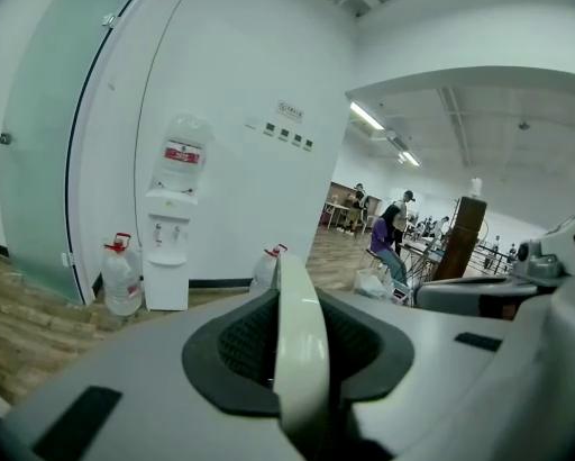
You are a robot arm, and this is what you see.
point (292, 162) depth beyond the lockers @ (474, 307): No lockers in view.
